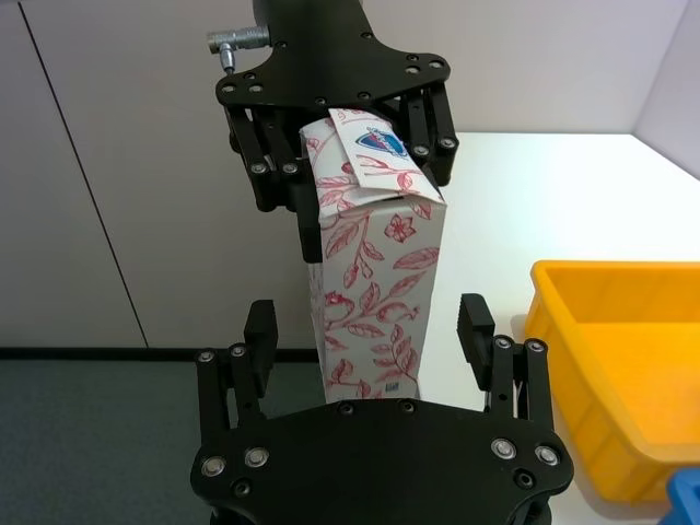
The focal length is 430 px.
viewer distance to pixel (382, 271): 12.3 centimeters.
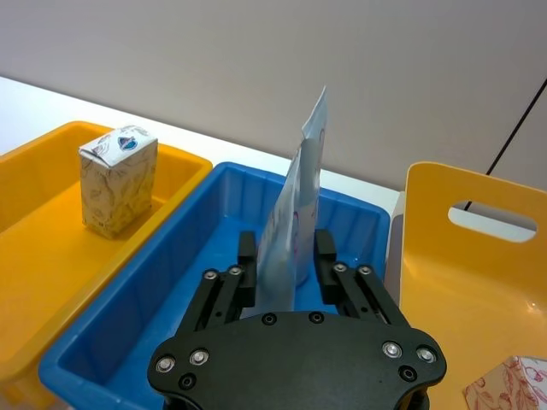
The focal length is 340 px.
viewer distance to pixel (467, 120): 40.9 centimeters.
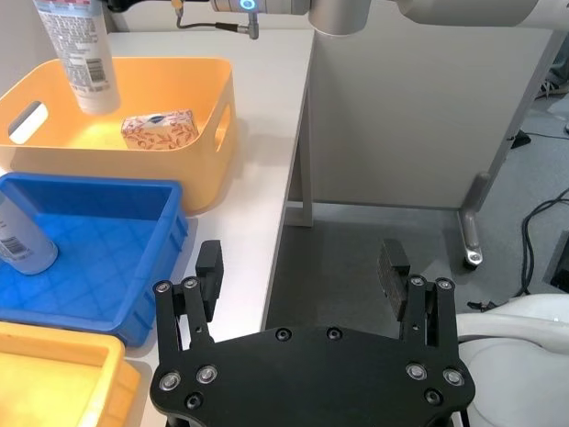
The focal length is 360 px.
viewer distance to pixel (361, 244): 126.0 centimeters.
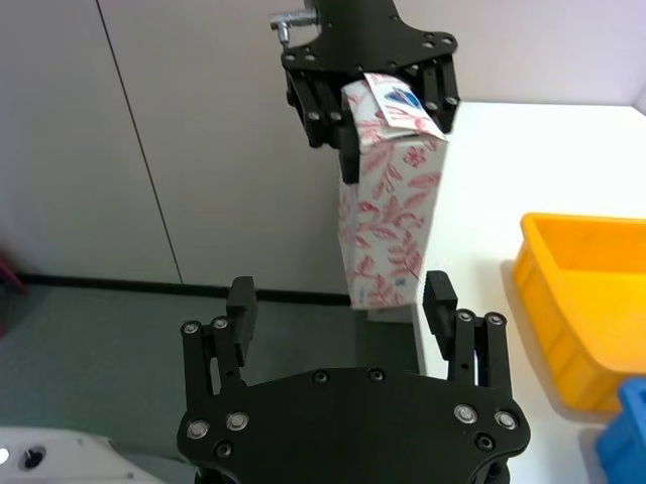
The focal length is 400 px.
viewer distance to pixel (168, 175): 95.2 centimeters.
